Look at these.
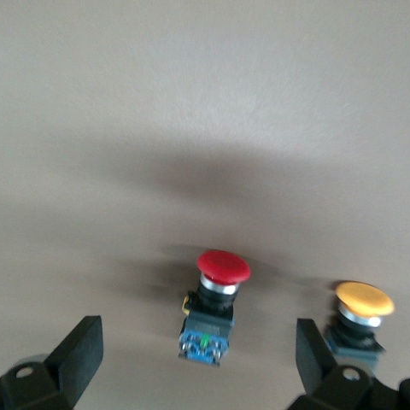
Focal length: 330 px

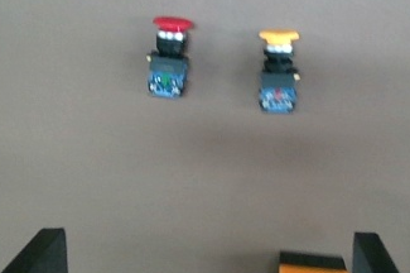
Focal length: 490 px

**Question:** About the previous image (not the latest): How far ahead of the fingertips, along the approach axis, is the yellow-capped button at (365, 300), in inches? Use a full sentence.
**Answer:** Along where the gripper points, the separation between its tips and the yellow-capped button at (365, 300) is 2.8 in.

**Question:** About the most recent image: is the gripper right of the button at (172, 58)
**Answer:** yes

